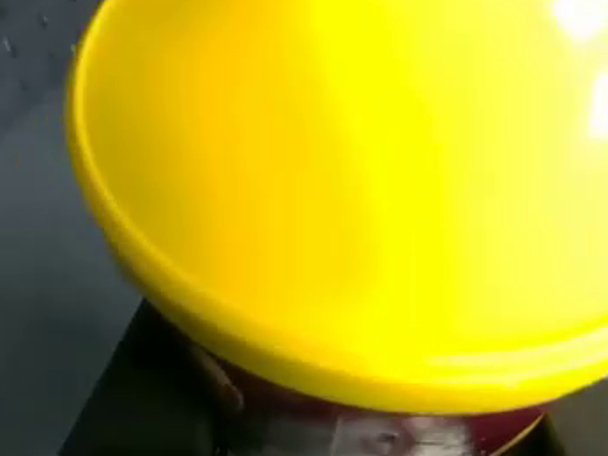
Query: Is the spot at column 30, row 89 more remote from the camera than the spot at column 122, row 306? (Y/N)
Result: Y
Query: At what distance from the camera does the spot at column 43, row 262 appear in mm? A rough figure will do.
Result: 270 mm
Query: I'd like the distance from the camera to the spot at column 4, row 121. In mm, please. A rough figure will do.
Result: 308 mm
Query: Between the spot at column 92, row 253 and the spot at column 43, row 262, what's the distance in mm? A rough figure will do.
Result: 22 mm
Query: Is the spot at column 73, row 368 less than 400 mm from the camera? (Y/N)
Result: Y
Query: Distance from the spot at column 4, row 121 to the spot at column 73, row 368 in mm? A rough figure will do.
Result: 146 mm
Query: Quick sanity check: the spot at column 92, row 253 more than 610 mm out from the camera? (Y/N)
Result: N
